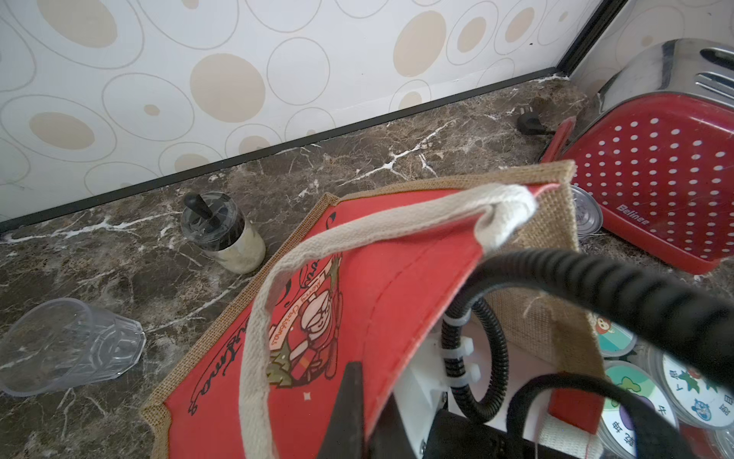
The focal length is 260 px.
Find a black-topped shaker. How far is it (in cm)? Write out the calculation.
Position in the image: (222, 234)
Edge pixels: (201, 251), (241, 211)
Size in the image = √((241 - 201)² + (251 - 211)²) = 57 px
Real size ≈ 6.1 cm
Distance = focal length × real size / size in the image = 260 × 6.1 / 57 = 27.8 cm
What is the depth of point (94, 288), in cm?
36.0
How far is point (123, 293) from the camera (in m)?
0.359
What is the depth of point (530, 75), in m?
0.609
